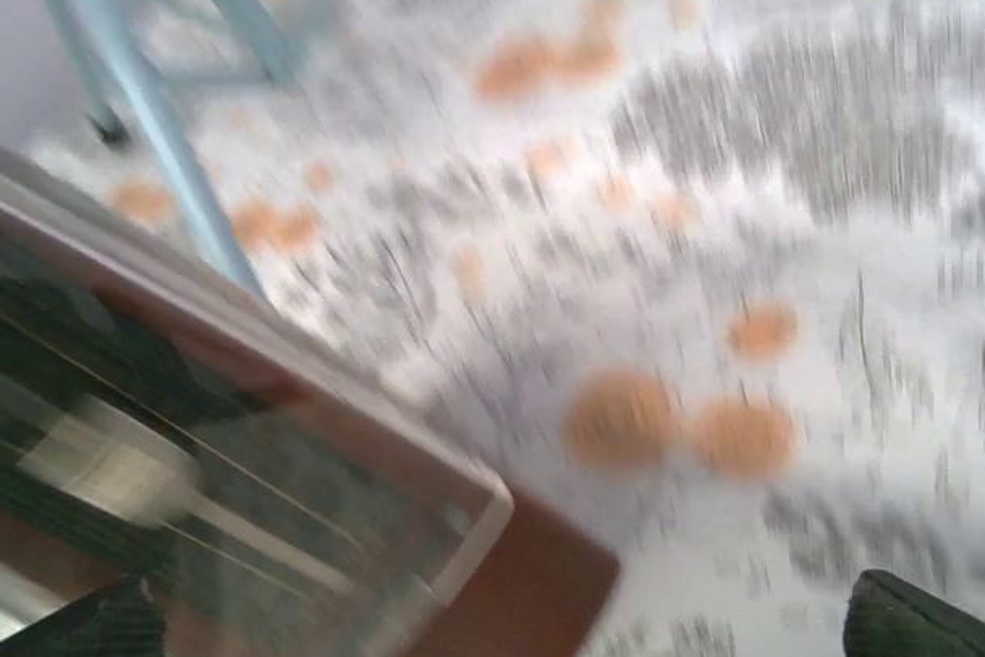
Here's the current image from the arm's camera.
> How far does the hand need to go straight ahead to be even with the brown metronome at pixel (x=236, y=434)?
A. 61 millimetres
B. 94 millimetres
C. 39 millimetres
C.
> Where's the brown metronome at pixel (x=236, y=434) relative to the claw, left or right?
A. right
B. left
B.
